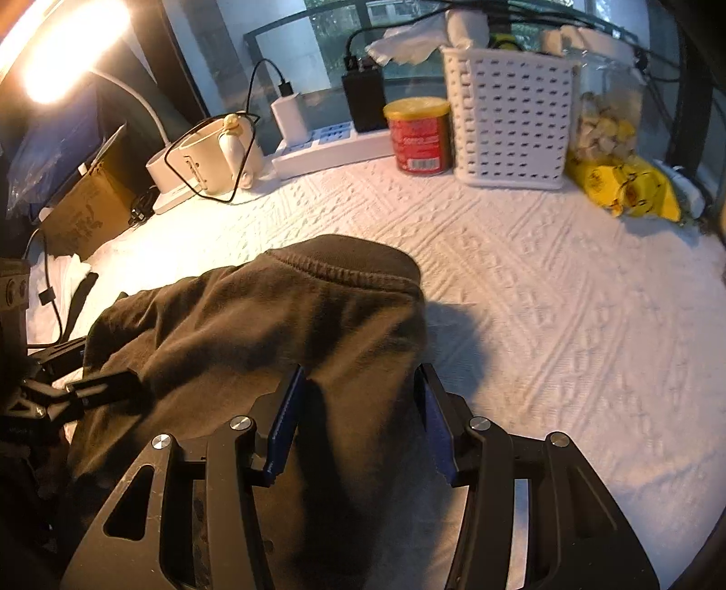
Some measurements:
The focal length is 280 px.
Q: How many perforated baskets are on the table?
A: one
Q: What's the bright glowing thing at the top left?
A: a desk lamp
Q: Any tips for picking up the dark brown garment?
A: pinch a fold of fabric and lift slowly
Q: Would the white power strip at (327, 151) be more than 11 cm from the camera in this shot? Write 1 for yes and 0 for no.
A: 1
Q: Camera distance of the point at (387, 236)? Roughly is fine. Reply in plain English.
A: Maybe 19 cm.
